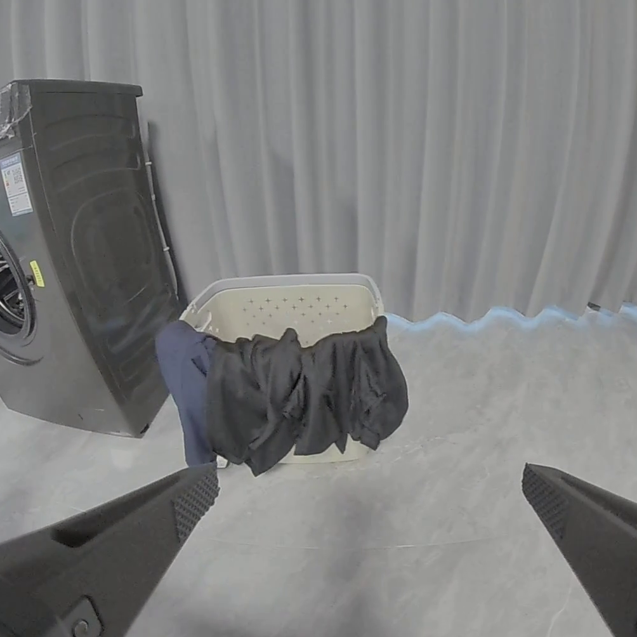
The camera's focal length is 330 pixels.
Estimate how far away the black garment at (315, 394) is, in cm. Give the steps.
Real span ≈ 33.5 cm
Edge pixels: (207, 414), (404, 378)
Span in the image = √((404 − 207)² + (414 − 378)²) = 200 px
Depth = focal length × real span ÷ span in the image = 330 × 33.5 ÷ 200 = 55.3 cm
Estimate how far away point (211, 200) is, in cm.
101.6
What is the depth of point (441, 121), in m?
0.858
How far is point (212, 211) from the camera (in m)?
1.037
